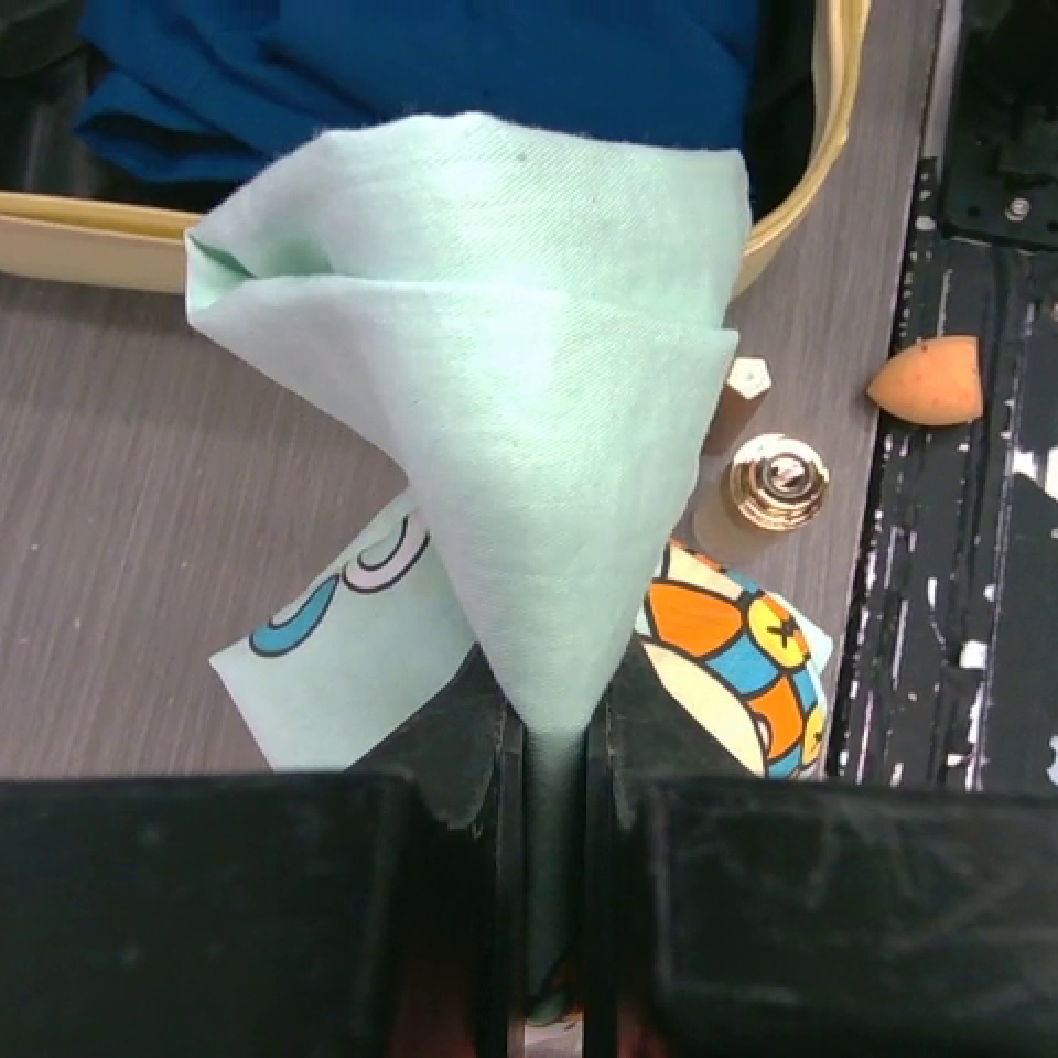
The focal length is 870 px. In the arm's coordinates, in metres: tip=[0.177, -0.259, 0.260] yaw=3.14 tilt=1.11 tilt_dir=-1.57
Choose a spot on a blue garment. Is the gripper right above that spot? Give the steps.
Blue garment: pixel (219, 87)
Where the gripper would land: (552, 631)
Offset right in the picture ≈ -0.144 m
Offset up in the picture ≈ 0.248 m
Picture right, in the arm's axes = (cos(yaw), sin(yaw)) = (cos(3.14), sin(3.14)) = (-1.000, 0.002)
Picture up, in the arm's axes = (-sin(yaw), cos(yaw)) = (-0.002, -1.000)
Move = offset right · picture right + offset up · picture up = -0.144 · (-1.000, 0.002) + 0.248 · (-0.002, -1.000) = (0.144, -0.248) m
Goal = tip + move = (0.177, -0.259) + (0.144, -0.248) = (0.321, -0.507) m
Distance to move = √(0.144² + (-0.248)²) = 0.287 m
Lined up (within 0.02 m)? 0.287 ≥ 0.02, so no
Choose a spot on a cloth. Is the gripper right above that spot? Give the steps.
Cloth: pixel (499, 296)
Where the gripper would land: (552, 631)
Offset right in the picture ≈ -0.004 m
Offset up in the picture ≈ 0.023 m
Picture right, in the arm's axes = (cos(yaw), sin(yaw)) = (cos(3.14), sin(3.14)) = (-1.000, 0.002)
Picture up, in the arm's axes = (-sin(yaw), cos(yaw)) = (-0.002, -1.000)
Move = offset right · picture right + offset up · picture up = -0.004 · (-1.000, 0.002) + 0.023 · (-0.002, -1.000) = (0.004, -0.023) m
Goal = tip + move = (0.177, -0.259) + (0.004, -0.023) = (0.181, -0.282) m
Distance to move = √(0.004² + (-0.023)²) = 0.023 m
Lined up (within 0.02 m)? 0.023 ≥ 0.02, so no
